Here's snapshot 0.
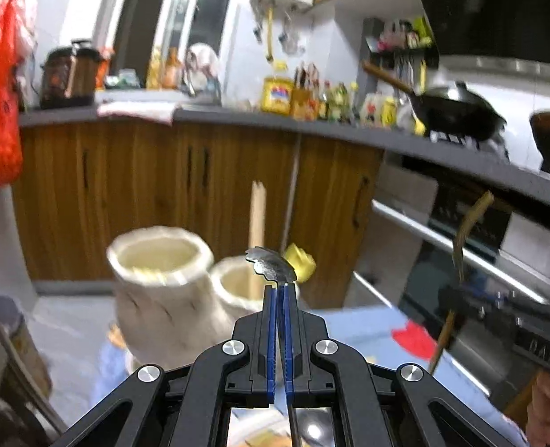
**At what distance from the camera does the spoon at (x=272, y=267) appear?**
Approximately 13.1 centimetres.

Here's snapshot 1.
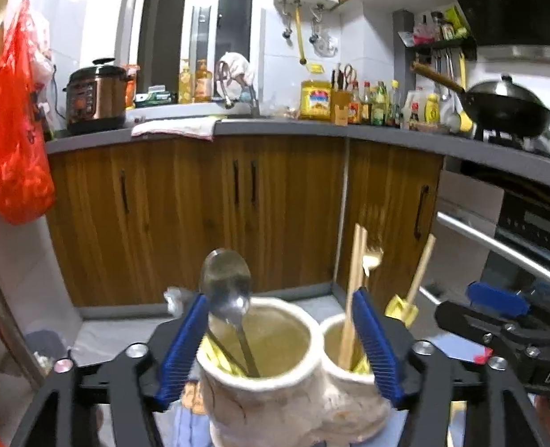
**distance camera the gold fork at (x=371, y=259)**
It's about 24.6 centimetres away.

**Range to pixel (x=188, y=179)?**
Roughly 90.2 centimetres from the viewpoint.

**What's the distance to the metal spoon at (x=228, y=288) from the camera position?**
Looks like 17.6 centimetres.

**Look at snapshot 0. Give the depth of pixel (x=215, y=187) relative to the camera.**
I'd say 103.8 centimetres.

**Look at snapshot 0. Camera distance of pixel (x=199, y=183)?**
It's about 100.6 centimetres away.

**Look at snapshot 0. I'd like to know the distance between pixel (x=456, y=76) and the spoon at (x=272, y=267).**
Estimated: 129.3 centimetres.

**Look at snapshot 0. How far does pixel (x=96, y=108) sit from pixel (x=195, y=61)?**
About 56.1 centimetres, straight-line.

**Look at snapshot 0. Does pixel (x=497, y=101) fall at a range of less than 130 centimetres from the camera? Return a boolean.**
True

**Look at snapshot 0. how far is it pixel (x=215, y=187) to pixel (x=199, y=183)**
About 6.5 centimetres apart.

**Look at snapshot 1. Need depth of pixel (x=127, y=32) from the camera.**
113.0 centimetres or so.

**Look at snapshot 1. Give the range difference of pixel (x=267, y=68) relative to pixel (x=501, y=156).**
Pixel (x=267, y=68) is 94.9 centimetres farther back.

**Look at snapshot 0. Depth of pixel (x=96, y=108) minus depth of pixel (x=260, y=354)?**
64.9 centimetres, approximately.

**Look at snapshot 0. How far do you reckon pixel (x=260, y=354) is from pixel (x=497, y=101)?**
Approximately 122.6 centimetres.

